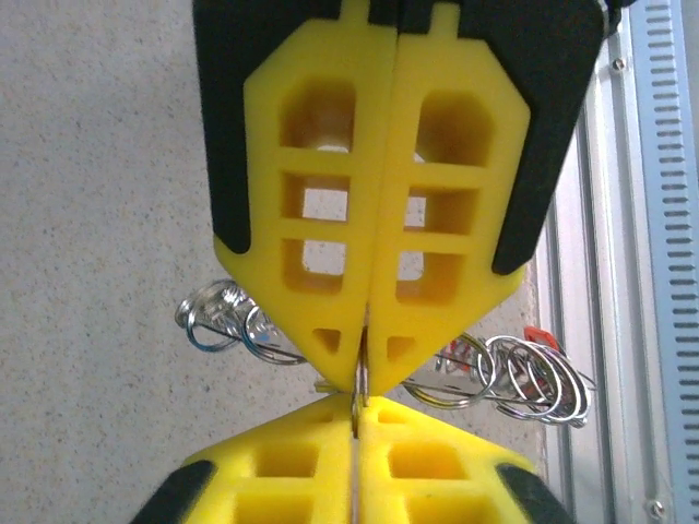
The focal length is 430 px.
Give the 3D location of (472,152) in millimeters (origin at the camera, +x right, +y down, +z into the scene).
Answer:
(19, -17, 65)

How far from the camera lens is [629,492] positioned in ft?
1.055

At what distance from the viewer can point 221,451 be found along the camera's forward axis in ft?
0.221

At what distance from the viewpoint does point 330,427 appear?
0.075 meters

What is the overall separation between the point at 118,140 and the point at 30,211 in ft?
0.366

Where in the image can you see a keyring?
[535,377]

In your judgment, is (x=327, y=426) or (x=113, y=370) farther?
(x=113, y=370)

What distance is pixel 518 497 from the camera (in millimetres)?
56

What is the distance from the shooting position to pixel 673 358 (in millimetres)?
327

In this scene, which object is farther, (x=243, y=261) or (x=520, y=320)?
(x=520, y=320)

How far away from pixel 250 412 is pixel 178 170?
0.748 feet

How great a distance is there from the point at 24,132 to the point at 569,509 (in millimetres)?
595

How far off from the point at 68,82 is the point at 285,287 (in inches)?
18.74

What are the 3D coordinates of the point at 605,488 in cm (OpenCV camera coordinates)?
(19.7, 17.5, 32.4)

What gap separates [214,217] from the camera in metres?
0.064

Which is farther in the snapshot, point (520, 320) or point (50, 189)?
point (50, 189)

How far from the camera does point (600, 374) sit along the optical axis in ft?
1.091

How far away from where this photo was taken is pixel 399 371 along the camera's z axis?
0.253ft
